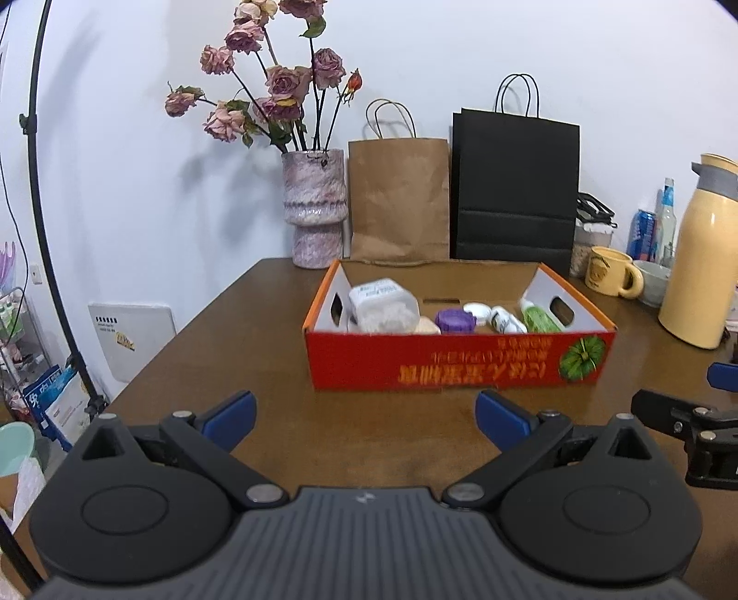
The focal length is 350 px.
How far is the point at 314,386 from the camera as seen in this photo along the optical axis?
34.7 cm

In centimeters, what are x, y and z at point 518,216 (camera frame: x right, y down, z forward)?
(30.0, -18.1, 61.7)

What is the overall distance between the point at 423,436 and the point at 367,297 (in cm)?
16.7

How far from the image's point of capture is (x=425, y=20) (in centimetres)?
55.5

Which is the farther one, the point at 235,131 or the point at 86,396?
the point at 86,396

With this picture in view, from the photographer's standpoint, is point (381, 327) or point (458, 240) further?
point (458, 240)

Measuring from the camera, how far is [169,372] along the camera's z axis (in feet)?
1.225

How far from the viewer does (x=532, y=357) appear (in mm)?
318

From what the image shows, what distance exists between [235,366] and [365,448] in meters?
0.199

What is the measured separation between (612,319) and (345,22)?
0.812 m

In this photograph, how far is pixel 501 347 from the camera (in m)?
0.313

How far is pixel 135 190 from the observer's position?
782 mm

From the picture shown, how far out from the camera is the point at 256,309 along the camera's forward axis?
53.5cm

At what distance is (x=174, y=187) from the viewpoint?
77.5cm

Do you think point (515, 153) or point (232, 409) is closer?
point (232, 409)

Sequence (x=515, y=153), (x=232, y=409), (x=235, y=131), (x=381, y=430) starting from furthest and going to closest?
(x=515, y=153) > (x=235, y=131) > (x=381, y=430) > (x=232, y=409)

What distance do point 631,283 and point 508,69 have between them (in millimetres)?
532

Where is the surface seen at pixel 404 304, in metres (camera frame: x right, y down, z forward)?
(0.043, -0.004, 0.382)

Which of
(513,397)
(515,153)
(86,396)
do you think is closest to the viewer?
(513,397)

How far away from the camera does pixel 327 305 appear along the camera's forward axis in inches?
15.78

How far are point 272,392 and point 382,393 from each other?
4.53 inches

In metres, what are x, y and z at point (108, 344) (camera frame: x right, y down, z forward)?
(-0.967, 0.135, 1.022)

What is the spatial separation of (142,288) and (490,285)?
980mm
